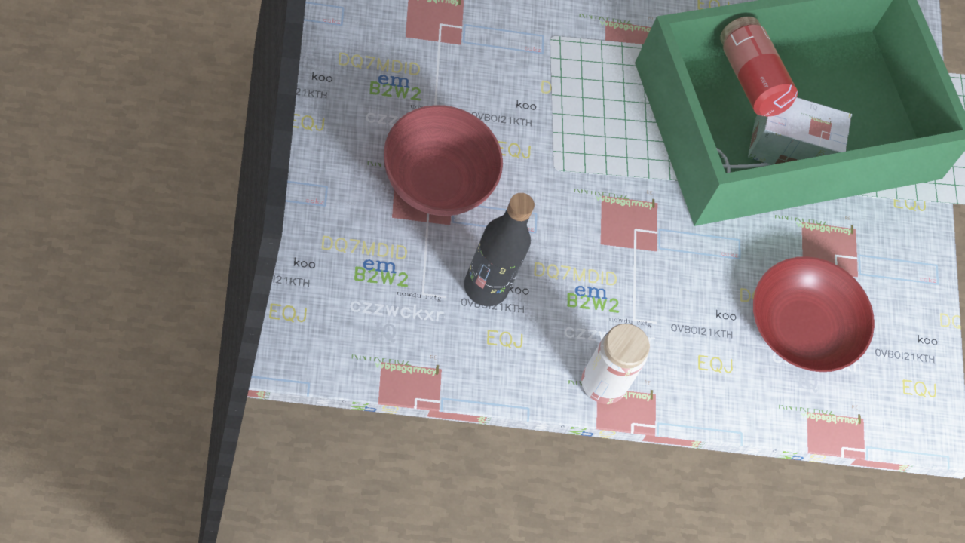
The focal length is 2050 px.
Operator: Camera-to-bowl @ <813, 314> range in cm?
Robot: ~273 centimeters
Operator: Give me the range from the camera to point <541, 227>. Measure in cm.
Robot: ~271 centimeters
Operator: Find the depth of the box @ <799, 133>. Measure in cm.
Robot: ~275 centimeters
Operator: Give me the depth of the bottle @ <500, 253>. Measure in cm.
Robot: ~252 centimeters
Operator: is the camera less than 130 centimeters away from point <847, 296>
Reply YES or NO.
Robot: NO
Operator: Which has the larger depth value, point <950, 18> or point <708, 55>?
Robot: point <950, 18>
